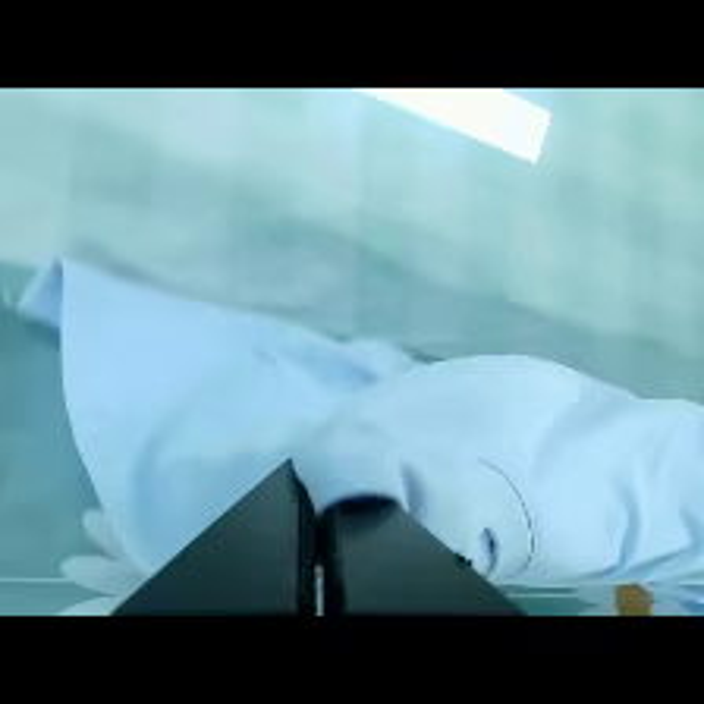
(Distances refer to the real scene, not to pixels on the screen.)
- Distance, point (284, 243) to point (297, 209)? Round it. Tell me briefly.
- From point (284, 243) to point (297, 209) it is 2 centimetres.
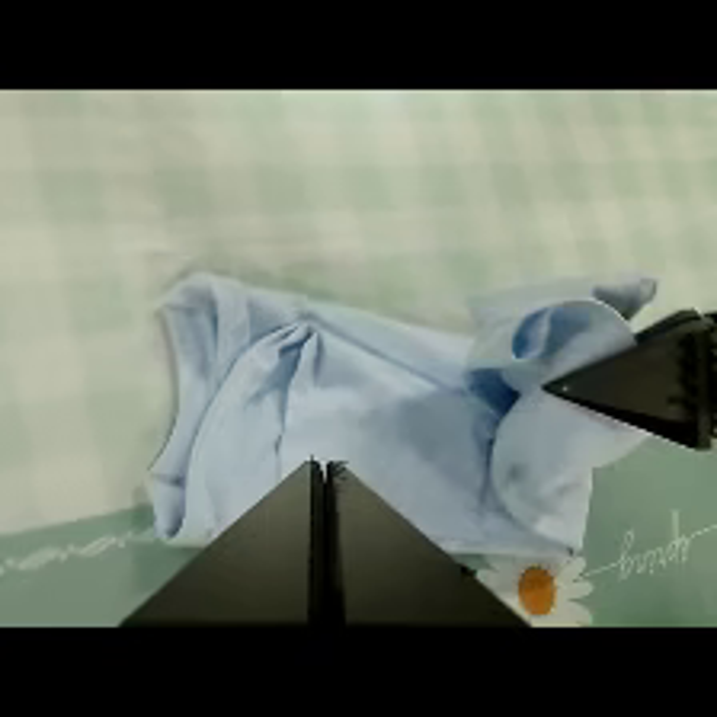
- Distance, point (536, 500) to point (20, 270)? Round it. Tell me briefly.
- From point (536, 500) to point (20, 270) it is 39 centimetres.
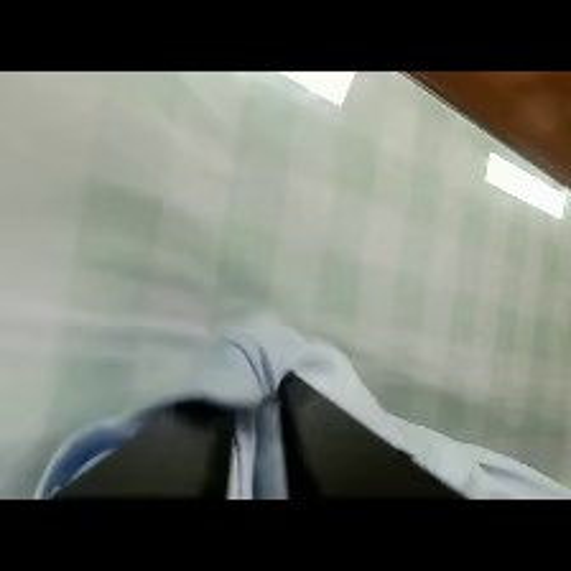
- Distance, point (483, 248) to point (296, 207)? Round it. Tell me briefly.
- From point (483, 248) to point (296, 207) it is 23 centimetres.
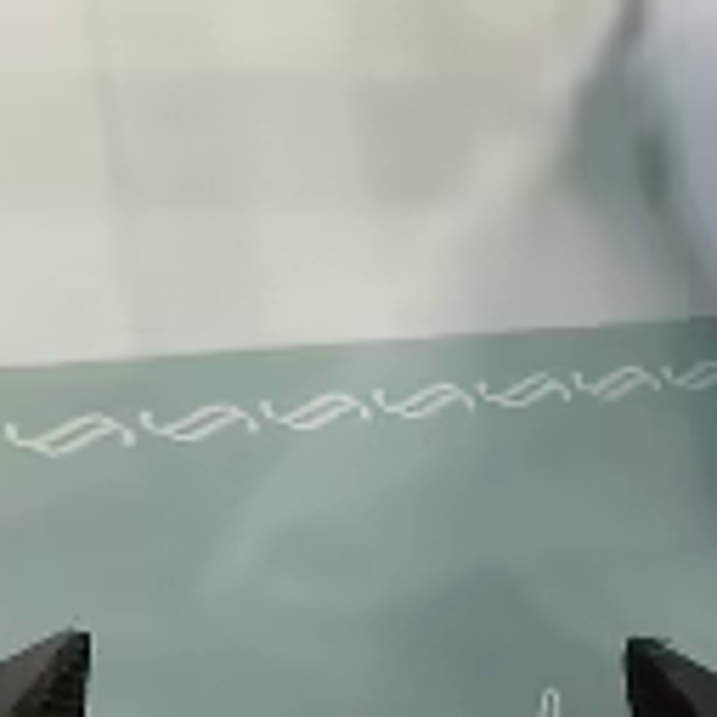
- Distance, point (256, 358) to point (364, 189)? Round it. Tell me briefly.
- From point (256, 358) to point (364, 189) it is 6 centimetres.
